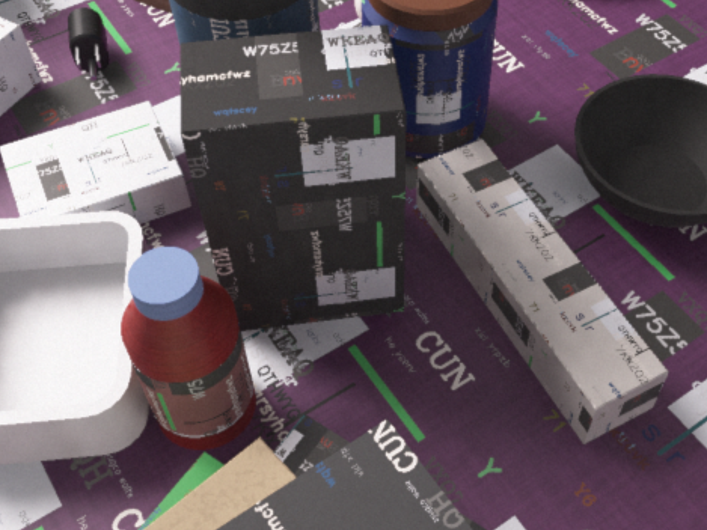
What depth does the camera see the charger @ (88, 41) at (centimeters)? Number only. Answer: 63.6
What depth does the camera see the bowl @ (670, 149) at (centimeters)? Number only. Answer: 59.3
What depth does the camera see point (305, 116) at (centimeters)? Number only. Answer: 40.5
What depth does the camera see point (553, 280) at (centimeters)? Number only. Answer: 49.5
What depth does the camera see point (579, 335) at (centimeters)? Number only. Answer: 47.5
What depth does the camera see point (409, 404) at (centimeters)? Number only. Answer: 50.0
distance from camera to point (250, 42) (centimeters)? Number only. Answer: 43.4
